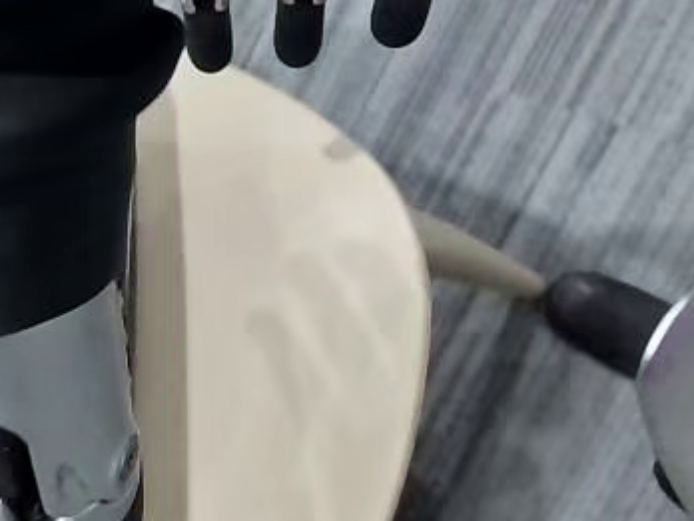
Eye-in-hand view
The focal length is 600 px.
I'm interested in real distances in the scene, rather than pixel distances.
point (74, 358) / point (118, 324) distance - 7 millimetres
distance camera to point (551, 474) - 578 millimetres
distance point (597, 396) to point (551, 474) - 78 millimetres
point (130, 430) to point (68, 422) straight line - 11 millimetres
